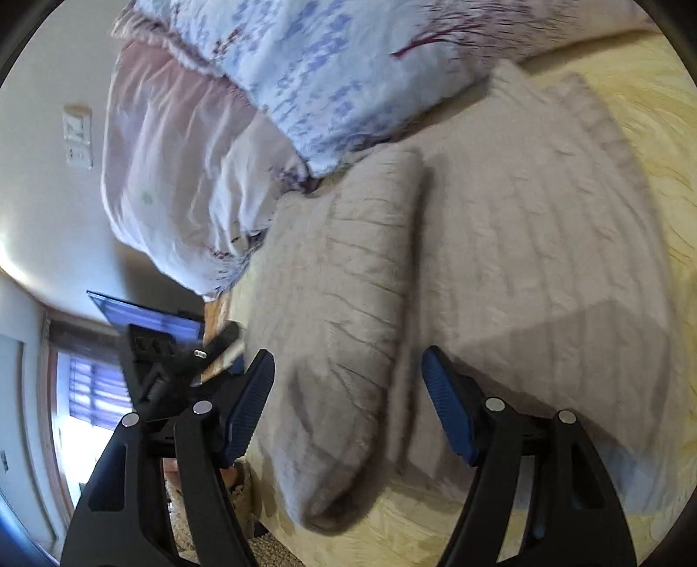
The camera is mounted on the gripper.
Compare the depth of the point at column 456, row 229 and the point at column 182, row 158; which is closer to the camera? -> point at column 456, row 229
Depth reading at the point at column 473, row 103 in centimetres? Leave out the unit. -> 13.9
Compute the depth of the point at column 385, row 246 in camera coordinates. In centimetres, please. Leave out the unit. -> 13.4
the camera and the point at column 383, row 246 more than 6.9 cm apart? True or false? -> true
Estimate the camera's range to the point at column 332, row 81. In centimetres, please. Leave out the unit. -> 15.5
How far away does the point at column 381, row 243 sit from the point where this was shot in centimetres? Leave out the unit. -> 13.5
